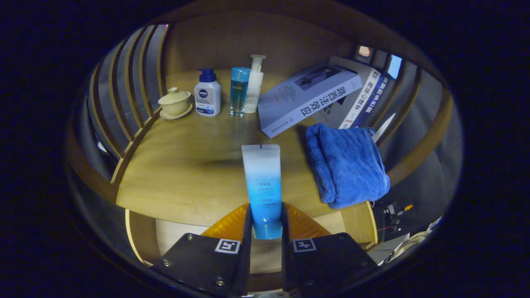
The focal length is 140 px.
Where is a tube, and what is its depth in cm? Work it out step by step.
Pixel: (262, 182)
Opposite edges: (247, 192), (281, 191)
Size in the image = √((281 − 247)² + (192 − 191)²) = 34 px
Physical size ≈ 3.1 cm
Depth = focal length × physical size ÷ size in the image = 140 × 3.1 ÷ 34 = 12.8 cm
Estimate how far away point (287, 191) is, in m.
0.208
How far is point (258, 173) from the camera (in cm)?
11.9
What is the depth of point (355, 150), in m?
0.228
